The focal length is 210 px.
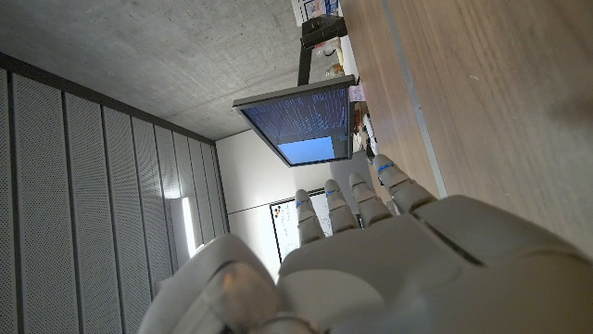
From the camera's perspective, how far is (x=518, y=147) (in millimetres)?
131

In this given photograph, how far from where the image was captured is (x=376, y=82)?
40.0 cm

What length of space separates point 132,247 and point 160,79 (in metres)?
1.058

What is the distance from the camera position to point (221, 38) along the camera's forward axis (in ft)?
4.010

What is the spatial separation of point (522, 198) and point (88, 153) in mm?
1810

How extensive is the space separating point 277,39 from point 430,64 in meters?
1.355

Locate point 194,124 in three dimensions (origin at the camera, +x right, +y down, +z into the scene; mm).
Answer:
(-1045, -488, 2077)

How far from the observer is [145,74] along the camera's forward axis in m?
1.336

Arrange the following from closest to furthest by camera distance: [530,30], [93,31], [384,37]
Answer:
[530,30], [384,37], [93,31]

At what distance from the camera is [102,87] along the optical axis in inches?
52.99

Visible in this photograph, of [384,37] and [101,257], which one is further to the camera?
[101,257]

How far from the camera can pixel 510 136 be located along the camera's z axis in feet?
0.440

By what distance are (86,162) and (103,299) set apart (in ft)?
2.409

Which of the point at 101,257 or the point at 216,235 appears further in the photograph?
the point at 216,235

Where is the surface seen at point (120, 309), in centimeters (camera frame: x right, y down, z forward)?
(-106.0, 72.8, 123.2)

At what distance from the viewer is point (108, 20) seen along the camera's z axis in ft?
3.211

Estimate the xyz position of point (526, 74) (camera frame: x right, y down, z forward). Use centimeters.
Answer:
(12.8, -5.3, 11.5)

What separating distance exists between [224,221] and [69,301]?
139.5 centimetres

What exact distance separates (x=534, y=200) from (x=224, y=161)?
2.637 meters

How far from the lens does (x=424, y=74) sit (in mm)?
221

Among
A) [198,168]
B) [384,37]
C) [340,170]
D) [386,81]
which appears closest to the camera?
[384,37]

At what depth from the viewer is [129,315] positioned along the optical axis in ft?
4.144
